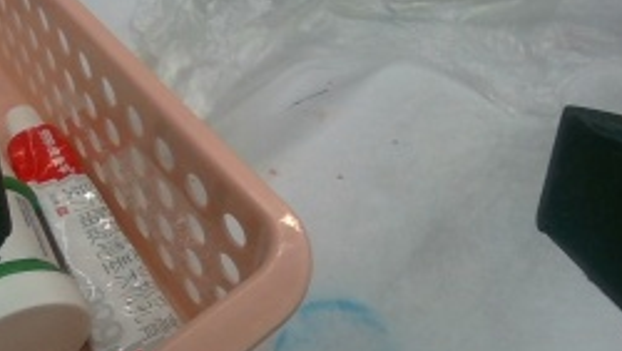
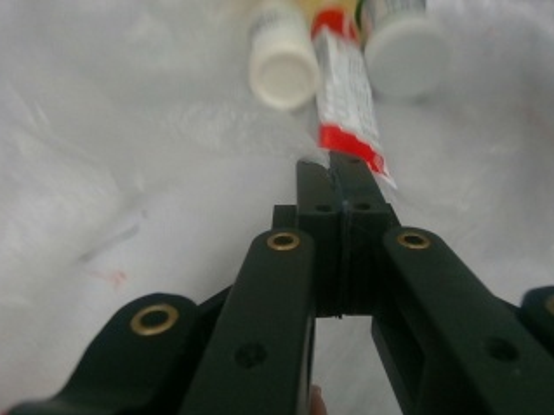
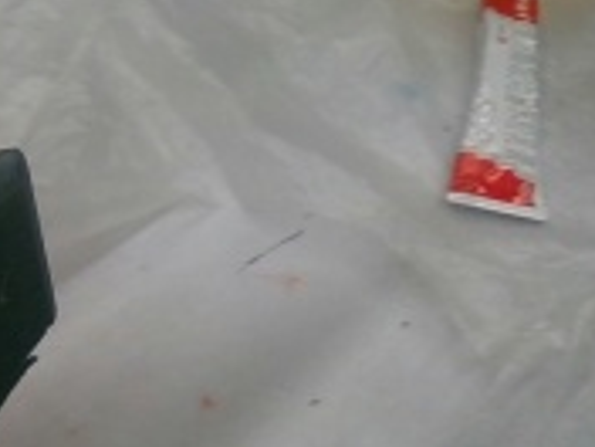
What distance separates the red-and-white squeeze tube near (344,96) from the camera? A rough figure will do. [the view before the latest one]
6 inches

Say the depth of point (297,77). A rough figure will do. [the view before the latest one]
7 inches

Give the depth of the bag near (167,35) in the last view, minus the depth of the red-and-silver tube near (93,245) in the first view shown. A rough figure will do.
4 inches

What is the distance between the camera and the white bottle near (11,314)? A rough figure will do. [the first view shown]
5 inches

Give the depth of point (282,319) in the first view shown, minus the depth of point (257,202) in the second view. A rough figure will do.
-2 inches

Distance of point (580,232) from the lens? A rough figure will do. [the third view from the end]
3 inches

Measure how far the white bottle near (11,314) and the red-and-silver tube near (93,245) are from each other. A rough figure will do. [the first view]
2 inches

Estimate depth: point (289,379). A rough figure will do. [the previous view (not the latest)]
2 inches

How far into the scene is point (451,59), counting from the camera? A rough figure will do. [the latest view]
11 inches

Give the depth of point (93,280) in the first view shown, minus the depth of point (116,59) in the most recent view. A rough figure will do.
-4 inches

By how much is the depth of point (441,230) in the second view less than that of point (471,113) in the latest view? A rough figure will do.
4 inches

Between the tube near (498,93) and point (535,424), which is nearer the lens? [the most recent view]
Point (535,424)

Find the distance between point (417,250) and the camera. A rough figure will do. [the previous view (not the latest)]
3 inches

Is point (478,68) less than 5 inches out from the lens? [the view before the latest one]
No

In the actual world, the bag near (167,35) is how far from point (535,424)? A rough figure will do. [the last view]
7 inches

